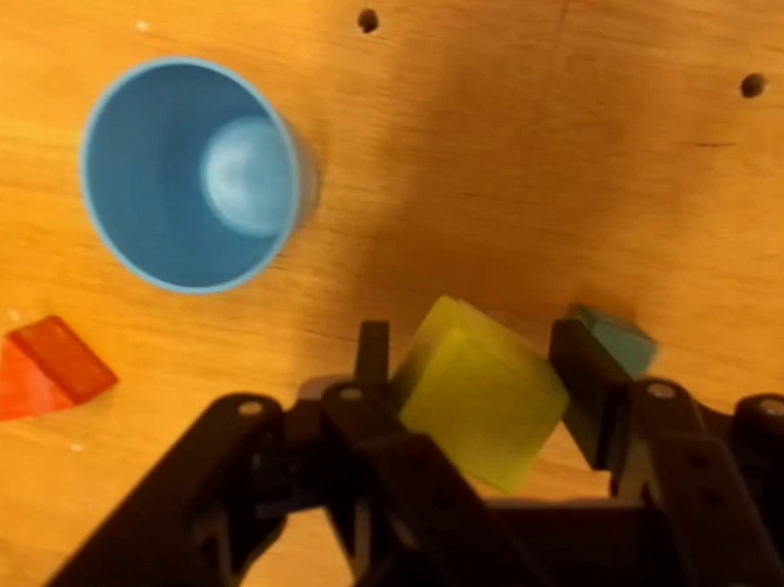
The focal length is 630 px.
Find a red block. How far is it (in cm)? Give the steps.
Location: (52, 377)
Opposite edges: (26, 326), (59, 409)
Size in the image = sqrt((59 - 26)^2 + (409 - 326)^2) = 89 px
Actual size ≈ 4.5 cm
Depth = focal length * actual size / size in the image = 630 * 4.5 / 89 = 31.9 cm
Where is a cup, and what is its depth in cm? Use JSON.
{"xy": [198, 163], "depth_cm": 29.0}
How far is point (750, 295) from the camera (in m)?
0.279
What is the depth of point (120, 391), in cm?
33.7
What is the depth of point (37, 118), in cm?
31.5
